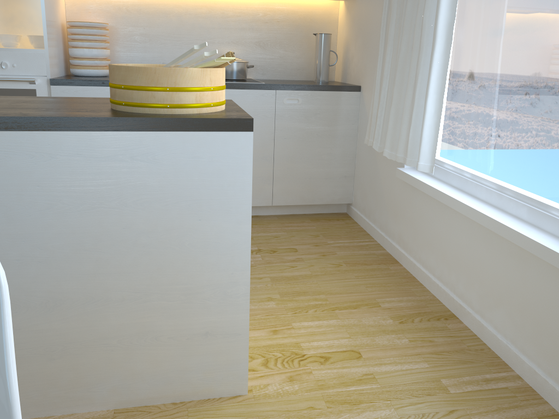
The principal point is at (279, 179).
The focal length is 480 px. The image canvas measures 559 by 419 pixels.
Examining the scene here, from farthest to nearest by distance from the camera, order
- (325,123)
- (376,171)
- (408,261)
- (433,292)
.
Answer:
(325,123), (376,171), (408,261), (433,292)

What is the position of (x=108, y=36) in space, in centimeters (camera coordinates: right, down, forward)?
(-118, -98, 333)

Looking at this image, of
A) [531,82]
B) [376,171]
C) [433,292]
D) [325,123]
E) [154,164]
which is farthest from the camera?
[325,123]

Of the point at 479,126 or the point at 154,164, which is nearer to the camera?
the point at 154,164

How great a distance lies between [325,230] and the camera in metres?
3.26

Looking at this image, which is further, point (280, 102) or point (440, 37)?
point (280, 102)

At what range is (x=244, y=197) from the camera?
1.48 meters

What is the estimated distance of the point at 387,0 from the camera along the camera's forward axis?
2761 millimetres

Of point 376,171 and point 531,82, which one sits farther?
point 376,171

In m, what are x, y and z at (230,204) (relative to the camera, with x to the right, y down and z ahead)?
(-0.15, 0.08, 1.48)

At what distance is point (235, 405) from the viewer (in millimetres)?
1608

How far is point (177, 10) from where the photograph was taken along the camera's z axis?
3528mm

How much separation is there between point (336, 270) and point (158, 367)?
130 centimetres

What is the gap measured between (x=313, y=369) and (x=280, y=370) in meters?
0.12

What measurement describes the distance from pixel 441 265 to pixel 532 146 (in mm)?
756

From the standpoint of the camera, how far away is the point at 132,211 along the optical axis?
142 cm

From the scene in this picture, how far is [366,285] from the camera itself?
2.50 metres

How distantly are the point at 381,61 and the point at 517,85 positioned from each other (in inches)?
40.0

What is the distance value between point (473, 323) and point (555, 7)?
130 cm

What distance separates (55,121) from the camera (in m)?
1.32

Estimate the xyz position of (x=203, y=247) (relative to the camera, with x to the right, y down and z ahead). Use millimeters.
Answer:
(-235, 213, 1494)

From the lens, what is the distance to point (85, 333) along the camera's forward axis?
1486 millimetres

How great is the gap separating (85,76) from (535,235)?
2.86 m
